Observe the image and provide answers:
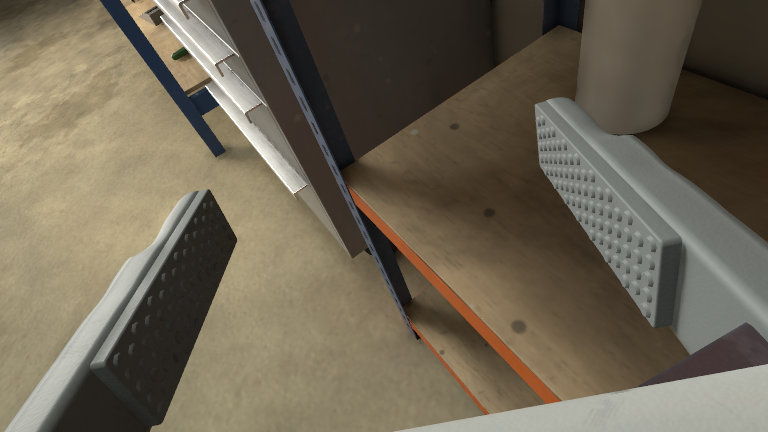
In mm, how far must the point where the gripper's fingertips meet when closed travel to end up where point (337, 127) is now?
469

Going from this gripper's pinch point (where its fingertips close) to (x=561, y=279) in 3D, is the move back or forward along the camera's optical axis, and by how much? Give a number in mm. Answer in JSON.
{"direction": "forward", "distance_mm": 313}

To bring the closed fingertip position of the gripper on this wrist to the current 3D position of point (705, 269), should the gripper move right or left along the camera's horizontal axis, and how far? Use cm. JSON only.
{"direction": "right", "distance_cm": 5.4}

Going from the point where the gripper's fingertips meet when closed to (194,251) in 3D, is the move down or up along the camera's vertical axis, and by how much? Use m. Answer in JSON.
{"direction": "down", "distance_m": 0.023}

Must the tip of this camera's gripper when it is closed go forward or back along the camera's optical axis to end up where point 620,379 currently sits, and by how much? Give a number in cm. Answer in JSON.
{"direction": "forward", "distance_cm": 24.3}

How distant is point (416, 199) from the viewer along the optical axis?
0.573 m

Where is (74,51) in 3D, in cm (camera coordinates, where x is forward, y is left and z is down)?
(262.9, 181.2, -96.3)

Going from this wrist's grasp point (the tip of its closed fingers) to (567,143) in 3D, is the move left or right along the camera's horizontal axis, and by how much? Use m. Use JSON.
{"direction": "right", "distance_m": 0.049}

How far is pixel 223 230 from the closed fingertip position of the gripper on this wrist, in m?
0.053

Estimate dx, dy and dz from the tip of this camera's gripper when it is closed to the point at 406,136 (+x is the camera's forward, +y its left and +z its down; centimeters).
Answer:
(50.7, -3.6, -10.3)

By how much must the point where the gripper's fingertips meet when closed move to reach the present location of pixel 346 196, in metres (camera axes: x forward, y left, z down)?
(0.516, 0.052, -0.016)

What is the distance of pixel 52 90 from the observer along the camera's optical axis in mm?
2361

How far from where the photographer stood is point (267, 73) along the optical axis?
67.4 cm

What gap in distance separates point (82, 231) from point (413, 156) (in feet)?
4.723

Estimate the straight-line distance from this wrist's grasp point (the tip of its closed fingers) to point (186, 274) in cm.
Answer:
6.2

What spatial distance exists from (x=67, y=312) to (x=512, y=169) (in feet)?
4.554

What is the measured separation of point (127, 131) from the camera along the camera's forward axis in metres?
1.906

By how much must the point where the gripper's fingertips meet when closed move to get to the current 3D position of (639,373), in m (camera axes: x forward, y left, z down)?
(0.242, -0.224, 0.148)

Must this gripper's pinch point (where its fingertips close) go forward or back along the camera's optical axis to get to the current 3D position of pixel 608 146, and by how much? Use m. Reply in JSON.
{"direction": "back", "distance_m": 0.044}

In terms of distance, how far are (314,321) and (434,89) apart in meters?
0.619
